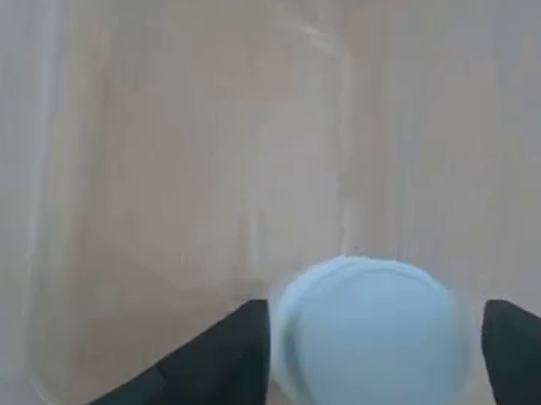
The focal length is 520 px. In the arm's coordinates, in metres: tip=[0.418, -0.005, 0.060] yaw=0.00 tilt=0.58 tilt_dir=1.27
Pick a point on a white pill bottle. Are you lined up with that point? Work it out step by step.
White pill bottle: pixel (367, 346)
Spot straight below the gripper: (368, 333)
Gap right in the image ≈ -0.002 m
Gap up in the image ≈ -0.003 m
Image right, in the arm's axes = (cos(yaw), sin(yaw)) = (cos(0.00), sin(0.00)) = (1.000, 0.000)
Image up, in the arm's axes = (-sin(yaw), cos(yaw)) = (0.000, 1.000)
Move = gap right × image right + gap up × image up = -0.002 × (1.000, 0.000) + (-0.003) × (0.000, 1.000) = (-0.002, -0.003) m
Target = tip + move = (0.418, -0.005) + (-0.002, -0.003) = (0.416, -0.008) m
Distance to move = √((-0.002)² + (-0.003)²) = 0.004 m
Lined up (within 0.02 m)? 0.004 < 0.02, so yes
